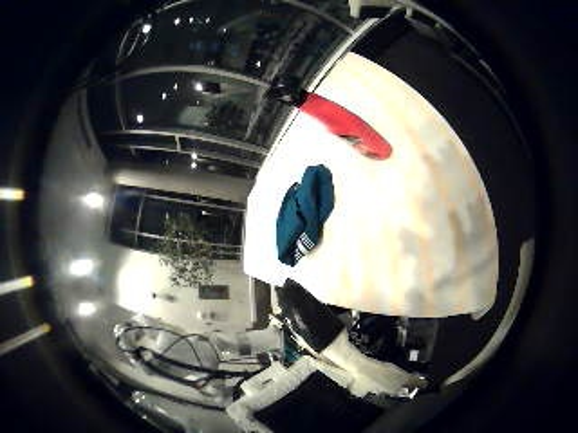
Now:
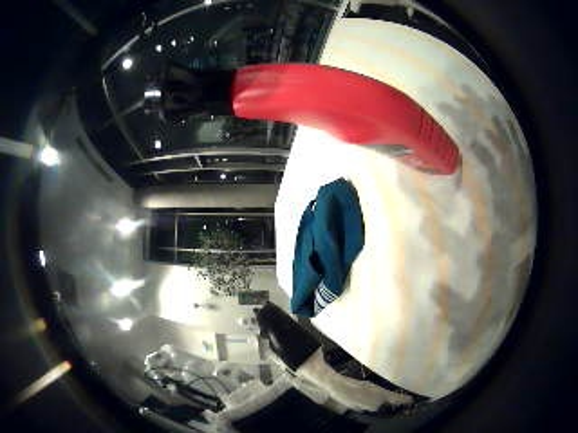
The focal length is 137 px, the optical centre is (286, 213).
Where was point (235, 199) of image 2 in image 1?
[206, 188]
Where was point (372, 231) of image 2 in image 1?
[340, 197]
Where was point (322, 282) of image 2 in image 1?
[303, 233]
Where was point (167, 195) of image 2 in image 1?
[138, 173]
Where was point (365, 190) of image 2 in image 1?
[337, 173]
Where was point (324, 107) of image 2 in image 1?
[333, 118]
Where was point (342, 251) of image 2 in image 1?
[318, 211]
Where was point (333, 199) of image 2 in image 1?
[315, 175]
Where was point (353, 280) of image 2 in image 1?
[325, 235]
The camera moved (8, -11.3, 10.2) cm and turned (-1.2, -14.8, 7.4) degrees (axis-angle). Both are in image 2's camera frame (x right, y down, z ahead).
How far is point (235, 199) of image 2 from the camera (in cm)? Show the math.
Same point in image 1: (206, 188)
Lens distortion: too large to triangulate
Depth by eye: about 295.1 cm
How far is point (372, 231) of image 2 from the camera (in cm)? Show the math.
Same point in image 1: (340, 197)
Lens distortion: too large to triangulate
Depth by eye: about 22.3 cm
